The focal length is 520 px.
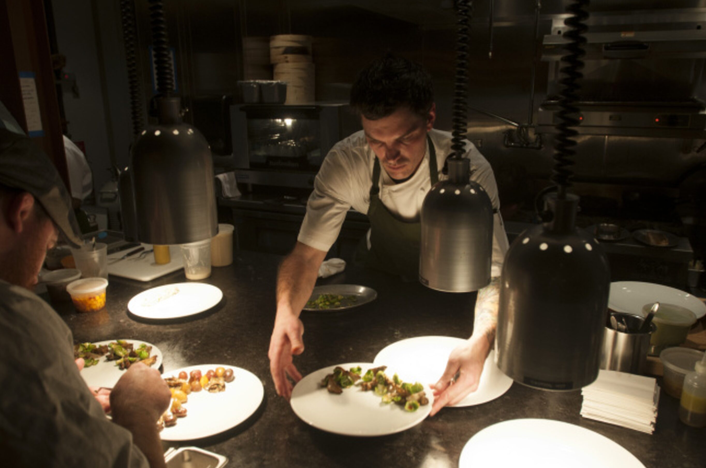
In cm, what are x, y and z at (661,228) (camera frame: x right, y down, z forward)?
(208, -4, 349)

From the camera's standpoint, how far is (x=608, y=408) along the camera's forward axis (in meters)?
1.35

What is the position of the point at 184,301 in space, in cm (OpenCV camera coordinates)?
(-69, 28, 213)

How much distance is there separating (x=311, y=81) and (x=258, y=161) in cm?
91

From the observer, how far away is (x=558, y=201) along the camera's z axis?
2.47ft

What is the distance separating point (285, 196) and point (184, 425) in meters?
3.11

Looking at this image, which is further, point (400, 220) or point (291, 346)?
point (400, 220)

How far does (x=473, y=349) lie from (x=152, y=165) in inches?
38.5

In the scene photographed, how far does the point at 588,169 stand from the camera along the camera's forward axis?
3904 millimetres

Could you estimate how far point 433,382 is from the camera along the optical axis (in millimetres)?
1553

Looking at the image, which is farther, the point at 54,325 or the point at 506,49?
the point at 506,49

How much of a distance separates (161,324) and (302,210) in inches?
86.2

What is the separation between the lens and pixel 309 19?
4840 mm

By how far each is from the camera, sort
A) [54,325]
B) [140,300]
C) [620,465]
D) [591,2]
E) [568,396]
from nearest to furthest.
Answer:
[54,325]
[620,465]
[568,396]
[140,300]
[591,2]

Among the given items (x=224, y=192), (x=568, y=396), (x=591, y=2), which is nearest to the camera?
(x=568, y=396)

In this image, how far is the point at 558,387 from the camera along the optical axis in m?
0.78

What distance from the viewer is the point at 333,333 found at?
6.10 feet

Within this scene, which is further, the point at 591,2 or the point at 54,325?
the point at 591,2

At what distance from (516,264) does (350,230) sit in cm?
316

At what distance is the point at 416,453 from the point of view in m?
1.24

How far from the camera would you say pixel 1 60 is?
2.87 m

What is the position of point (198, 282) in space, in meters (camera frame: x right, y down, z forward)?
(-0.70, 0.22, 2.35)

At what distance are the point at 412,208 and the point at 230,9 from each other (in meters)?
3.64
